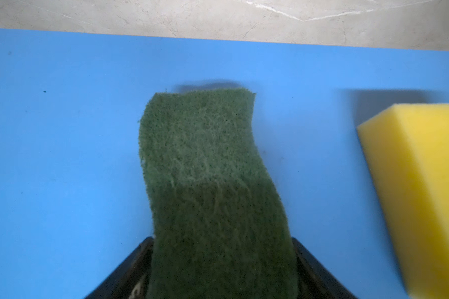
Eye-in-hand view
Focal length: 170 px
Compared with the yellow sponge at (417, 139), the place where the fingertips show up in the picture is lower.
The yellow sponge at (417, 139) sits 12 cm from the gripper's fingertips.
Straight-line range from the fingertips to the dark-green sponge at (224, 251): 2 cm.
